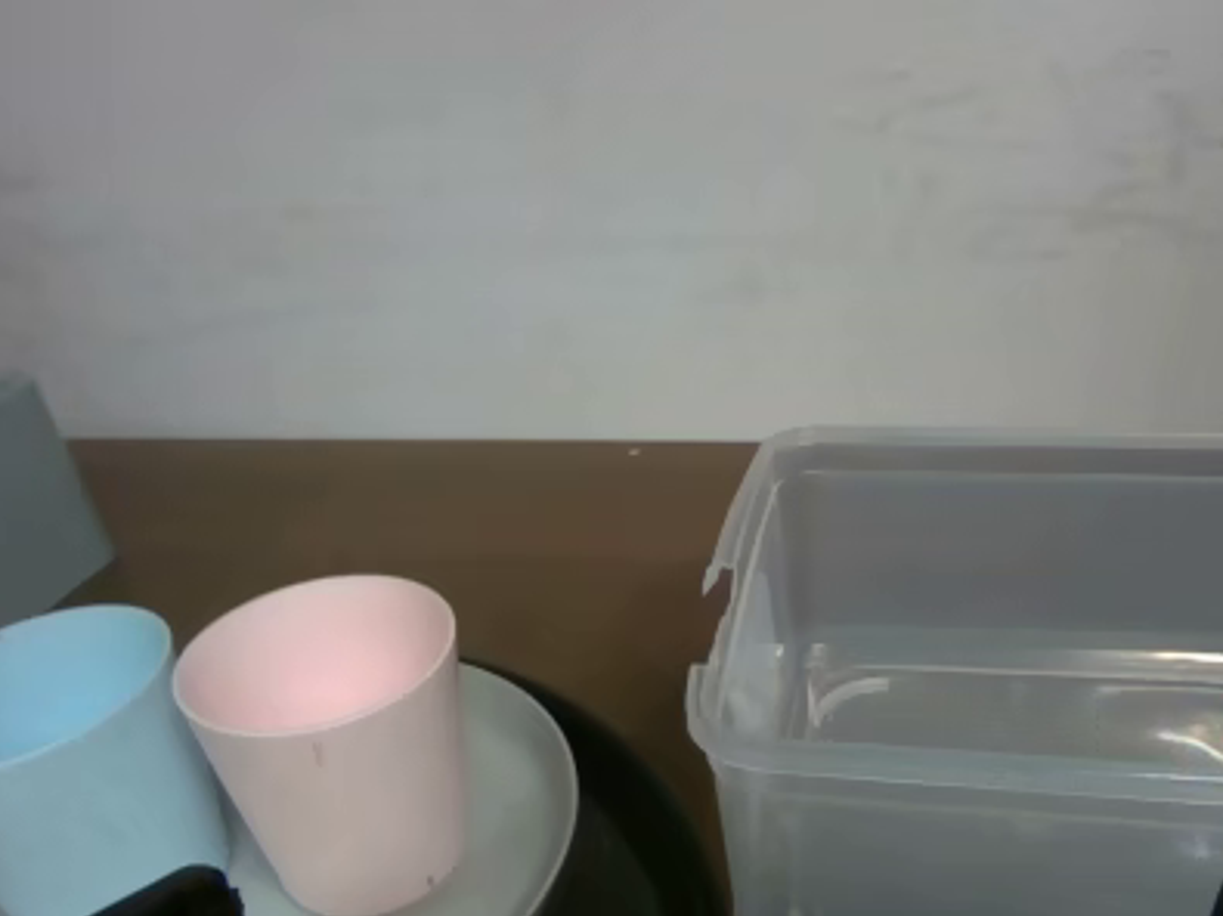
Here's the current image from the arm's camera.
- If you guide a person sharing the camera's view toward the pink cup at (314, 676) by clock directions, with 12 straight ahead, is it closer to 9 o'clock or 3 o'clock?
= 9 o'clock
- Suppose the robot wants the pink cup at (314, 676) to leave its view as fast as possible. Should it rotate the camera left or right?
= right
